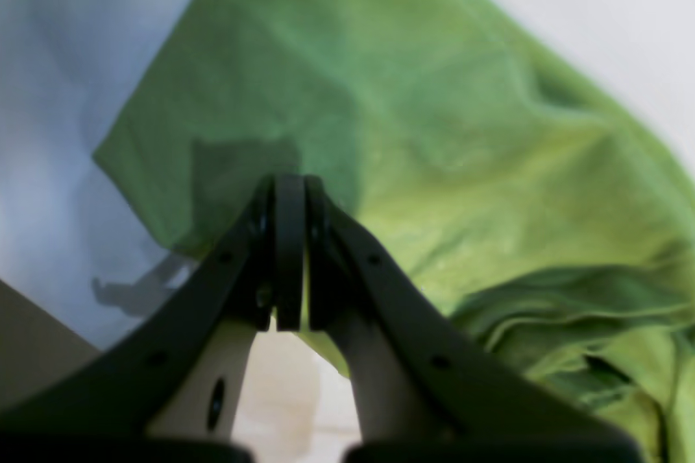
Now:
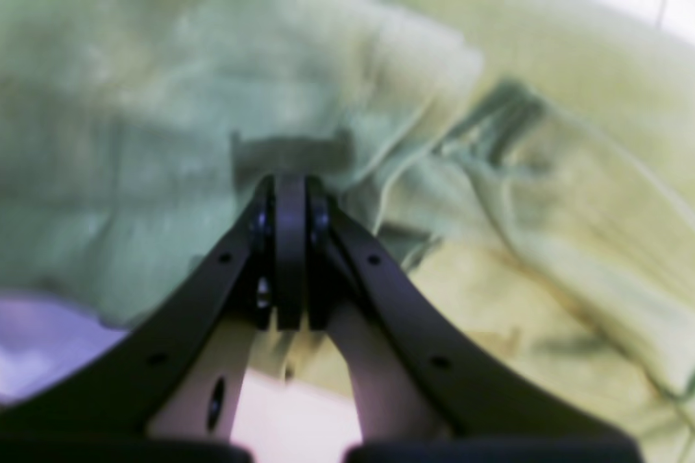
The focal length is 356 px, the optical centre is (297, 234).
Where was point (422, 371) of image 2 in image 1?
on the gripper
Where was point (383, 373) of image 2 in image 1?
on the gripper
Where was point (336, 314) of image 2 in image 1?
on the gripper
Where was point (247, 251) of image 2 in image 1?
on the gripper
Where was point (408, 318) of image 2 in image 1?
on the gripper
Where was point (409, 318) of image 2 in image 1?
on the gripper
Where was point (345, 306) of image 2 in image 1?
on the gripper
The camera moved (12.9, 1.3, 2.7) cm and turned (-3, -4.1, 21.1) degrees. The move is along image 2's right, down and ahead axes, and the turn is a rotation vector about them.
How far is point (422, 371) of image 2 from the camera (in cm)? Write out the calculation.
In image 1: it moves with the camera, so can't triangulate
Depth ≈ 5.5 cm
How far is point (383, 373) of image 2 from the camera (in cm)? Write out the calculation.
In image 1: it moves with the camera, so can't triangulate
Depth ≈ 6.8 cm
